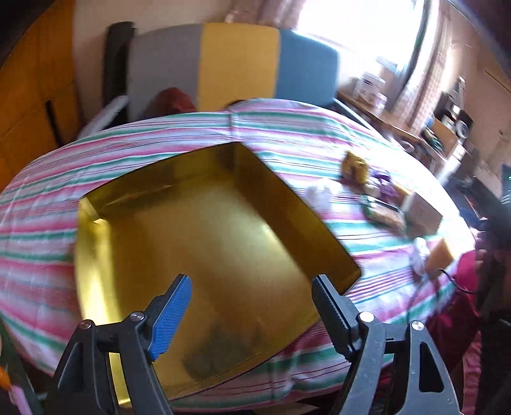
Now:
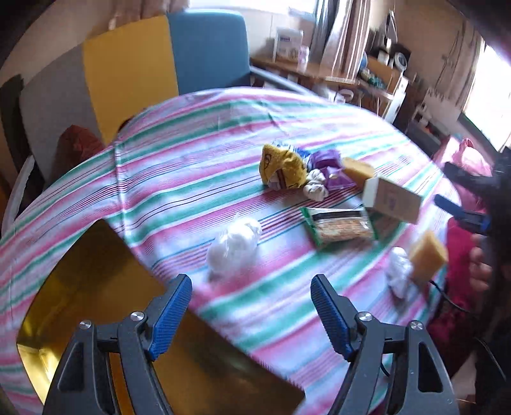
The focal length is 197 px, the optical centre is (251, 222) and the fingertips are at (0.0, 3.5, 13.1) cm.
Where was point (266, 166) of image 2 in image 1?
[345, 162]
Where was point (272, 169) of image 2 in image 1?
[348, 165]
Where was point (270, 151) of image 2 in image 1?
[349, 154]
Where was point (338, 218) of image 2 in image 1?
[384, 207]
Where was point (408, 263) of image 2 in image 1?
[427, 254]
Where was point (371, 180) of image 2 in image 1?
[409, 195]
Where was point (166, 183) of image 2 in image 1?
[274, 149]
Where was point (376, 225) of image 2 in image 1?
[407, 224]
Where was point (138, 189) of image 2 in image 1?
[251, 144]
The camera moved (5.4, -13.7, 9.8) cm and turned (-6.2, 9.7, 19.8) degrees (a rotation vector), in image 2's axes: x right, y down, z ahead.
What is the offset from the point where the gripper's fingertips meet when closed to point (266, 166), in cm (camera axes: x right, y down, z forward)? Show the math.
Match in image 1: (345, 162)
Lens distortion: too large to triangulate
Depth by eye ~ 28.1 cm
Right of the camera ~ 2.2 cm
Down from the camera ~ -8.2 cm
Offset = (right, down, depth) - fingertips = (2.2, -8.2, 28.1) - (0.0, 3.5, 13.1) = (2.2, -11.7, 15.0) cm
Between the fingers? no
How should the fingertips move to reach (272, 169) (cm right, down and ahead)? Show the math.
Match in image 1: (348, 165)
Lens distortion: too large to triangulate
Depth by eye ~ 27.8 cm
Right of the camera ~ 3.0 cm
Down from the camera ~ -7.7 cm
Offset = (right, down, depth) - fingertips = (3.0, -7.7, 27.8) - (0.0, 3.5, 13.1) = (3.0, -11.2, 14.7) cm
Between the fingers? no
